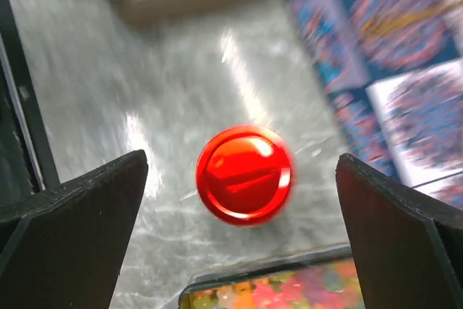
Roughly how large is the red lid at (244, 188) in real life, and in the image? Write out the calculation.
Real span ≈ 6.3 cm
Opposite edges: (244, 126), (244, 225)
Span in the image = 225 - 126 = 99 px
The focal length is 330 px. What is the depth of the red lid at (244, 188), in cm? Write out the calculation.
Distance = focal length × real span / span in the image = 330 × 6.3 / 99 = 21.0 cm
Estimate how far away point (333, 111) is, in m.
0.35
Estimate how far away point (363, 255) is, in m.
0.11
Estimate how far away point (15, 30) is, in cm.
37.1
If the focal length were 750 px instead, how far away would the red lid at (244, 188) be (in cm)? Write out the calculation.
Distance = focal length × real span / span in the image = 750 × 6.3 / 99 = 47.7 cm
